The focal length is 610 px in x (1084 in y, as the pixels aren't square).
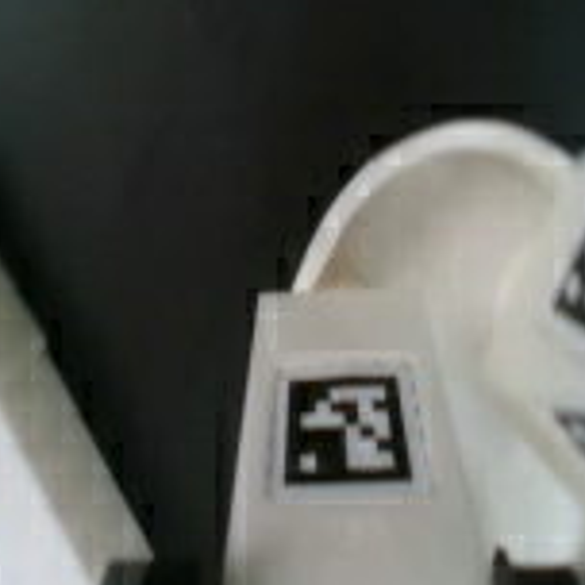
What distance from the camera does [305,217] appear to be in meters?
0.171

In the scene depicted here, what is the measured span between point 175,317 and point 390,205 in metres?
0.065

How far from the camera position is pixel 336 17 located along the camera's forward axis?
16.7 centimetres

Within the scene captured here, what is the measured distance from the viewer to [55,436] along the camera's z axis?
16.3 centimetres

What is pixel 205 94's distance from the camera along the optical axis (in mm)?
170

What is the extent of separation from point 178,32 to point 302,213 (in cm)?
4.4

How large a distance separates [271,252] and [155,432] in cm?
4.5

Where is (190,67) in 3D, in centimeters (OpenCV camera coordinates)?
(-2.8, -3.5, 17.0)

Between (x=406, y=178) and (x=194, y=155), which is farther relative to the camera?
(x=194, y=155)

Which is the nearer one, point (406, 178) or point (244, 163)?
point (406, 178)

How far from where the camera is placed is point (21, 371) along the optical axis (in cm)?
16.1

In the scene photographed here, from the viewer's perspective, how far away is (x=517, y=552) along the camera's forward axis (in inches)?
6.55

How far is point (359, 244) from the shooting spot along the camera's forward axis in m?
0.156

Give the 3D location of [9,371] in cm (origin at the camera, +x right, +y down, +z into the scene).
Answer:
(-7.1, 1.1, 15.6)

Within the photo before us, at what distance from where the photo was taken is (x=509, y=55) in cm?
16.6

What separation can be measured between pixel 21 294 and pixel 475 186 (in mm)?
127

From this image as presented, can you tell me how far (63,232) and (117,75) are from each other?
3.0 centimetres

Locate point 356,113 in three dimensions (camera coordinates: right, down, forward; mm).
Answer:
(18, -28, 169)

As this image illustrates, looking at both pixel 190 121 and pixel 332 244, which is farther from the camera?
pixel 190 121

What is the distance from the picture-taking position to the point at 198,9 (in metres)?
0.169

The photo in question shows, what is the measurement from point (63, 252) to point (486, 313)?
11.8cm
